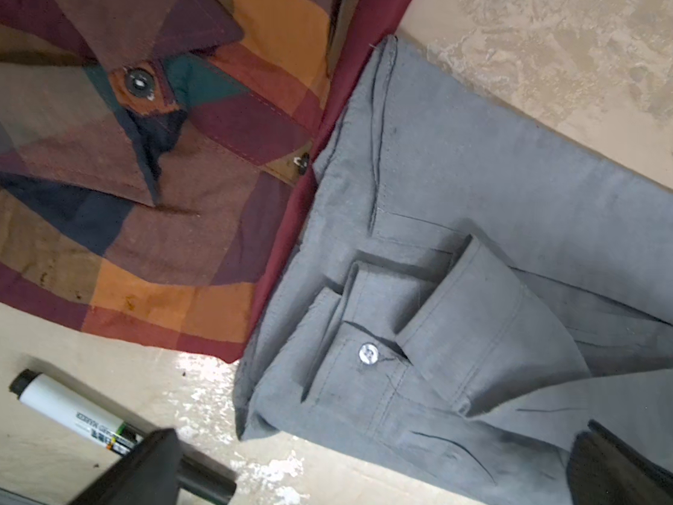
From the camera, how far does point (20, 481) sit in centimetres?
28.0

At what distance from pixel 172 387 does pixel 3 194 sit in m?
0.139

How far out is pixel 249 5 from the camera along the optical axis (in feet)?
0.617

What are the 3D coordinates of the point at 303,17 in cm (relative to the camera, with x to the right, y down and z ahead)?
(-1.6, -10.9, 19.5)

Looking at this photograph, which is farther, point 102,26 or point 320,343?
point 320,343

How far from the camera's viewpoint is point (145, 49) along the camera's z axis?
190 mm

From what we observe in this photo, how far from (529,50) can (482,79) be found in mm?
41

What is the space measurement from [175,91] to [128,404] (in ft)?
0.617

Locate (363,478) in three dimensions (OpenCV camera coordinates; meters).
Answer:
(0.021, 0.148, 0.297)

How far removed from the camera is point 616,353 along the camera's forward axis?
0.288 metres

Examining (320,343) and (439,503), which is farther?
(439,503)

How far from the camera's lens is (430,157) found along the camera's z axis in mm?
264

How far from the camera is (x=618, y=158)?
284 mm

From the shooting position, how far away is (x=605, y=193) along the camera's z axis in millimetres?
279

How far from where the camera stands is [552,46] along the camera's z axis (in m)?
0.271

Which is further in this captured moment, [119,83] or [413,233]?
[413,233]

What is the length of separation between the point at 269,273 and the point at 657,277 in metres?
0.282

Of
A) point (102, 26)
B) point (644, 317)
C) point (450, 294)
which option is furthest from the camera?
point (644, 317)

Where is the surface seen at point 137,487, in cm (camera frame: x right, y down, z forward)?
(-3.8, 4.3, 8.6)

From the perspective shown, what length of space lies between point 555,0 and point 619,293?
0.206 m

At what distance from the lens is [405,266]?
26.6 cm

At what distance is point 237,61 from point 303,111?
3.8cm

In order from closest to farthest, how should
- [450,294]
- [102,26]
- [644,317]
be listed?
[102,26] < [450,294] < [644,317]
